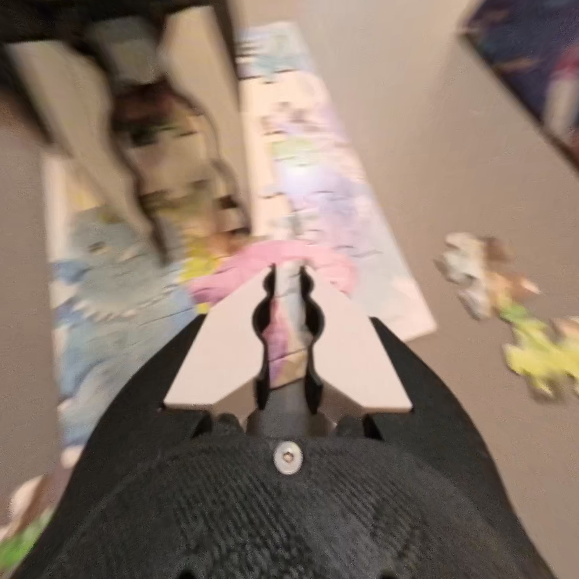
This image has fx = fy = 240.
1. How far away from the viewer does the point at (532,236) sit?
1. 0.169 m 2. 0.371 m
1. 0.169 m
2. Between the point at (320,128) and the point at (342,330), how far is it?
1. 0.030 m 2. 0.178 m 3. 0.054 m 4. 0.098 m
2. 0.178 m
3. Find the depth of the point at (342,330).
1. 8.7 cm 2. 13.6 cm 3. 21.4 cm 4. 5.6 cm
1. 8.7 cm
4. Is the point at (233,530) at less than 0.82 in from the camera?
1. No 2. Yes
1. No
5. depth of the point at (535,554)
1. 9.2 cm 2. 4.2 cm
2. 4.2 cm
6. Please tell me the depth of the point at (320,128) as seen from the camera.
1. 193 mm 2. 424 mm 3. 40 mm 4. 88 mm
1. 193 mm
